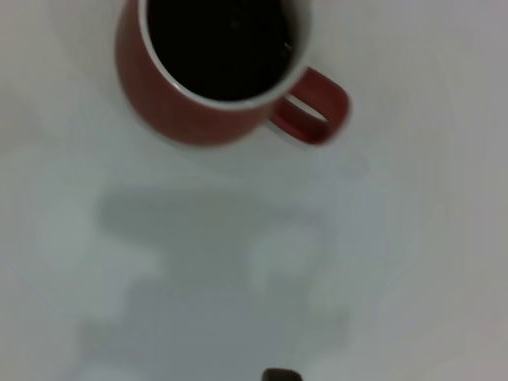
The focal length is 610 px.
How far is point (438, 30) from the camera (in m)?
0.39
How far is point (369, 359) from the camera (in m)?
0.38
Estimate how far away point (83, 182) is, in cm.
34.6
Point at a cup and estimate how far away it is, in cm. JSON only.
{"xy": [169, 111], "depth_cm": 30.6}
